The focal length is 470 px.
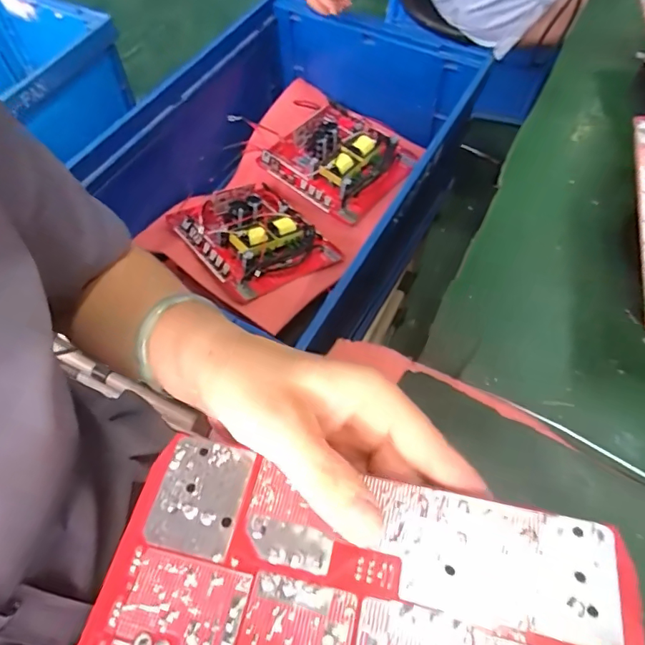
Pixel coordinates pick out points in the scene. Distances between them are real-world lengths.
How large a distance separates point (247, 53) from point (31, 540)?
787 mm

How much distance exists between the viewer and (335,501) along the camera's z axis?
170 millimetres

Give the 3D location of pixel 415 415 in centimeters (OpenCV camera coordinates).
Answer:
(3.8, 3.8, 19.4)

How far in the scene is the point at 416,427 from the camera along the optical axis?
0.194 meters

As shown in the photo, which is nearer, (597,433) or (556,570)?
(556,570)

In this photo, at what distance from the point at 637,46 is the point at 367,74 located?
0.406m

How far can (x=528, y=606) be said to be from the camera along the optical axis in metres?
0.165

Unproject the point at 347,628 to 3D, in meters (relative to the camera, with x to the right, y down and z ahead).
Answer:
(0.009, 0.108, 0.166)

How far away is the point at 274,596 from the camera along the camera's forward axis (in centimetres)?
17.2

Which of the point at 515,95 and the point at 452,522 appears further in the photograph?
the point at 515,95

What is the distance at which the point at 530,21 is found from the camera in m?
0.875

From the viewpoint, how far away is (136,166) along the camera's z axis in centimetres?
67.4

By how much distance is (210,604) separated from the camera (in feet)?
0.565

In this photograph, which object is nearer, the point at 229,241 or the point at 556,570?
the point at 556,570

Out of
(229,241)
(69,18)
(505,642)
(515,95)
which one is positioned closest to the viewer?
(505,642)

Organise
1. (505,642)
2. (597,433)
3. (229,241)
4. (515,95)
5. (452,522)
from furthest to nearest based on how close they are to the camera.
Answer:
(515,95) > (229,241) > (597,433) > (452,522) > (505,642)

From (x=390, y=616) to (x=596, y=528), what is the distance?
8.3 cm

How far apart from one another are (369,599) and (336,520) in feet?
0.102

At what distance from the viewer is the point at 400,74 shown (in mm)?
722

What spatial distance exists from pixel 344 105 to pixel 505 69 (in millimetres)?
812

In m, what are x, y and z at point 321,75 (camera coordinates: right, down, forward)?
(-0.002, -0.411, 0.784)

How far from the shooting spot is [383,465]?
20.0 centimetres

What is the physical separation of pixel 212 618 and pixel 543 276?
27.5 cm
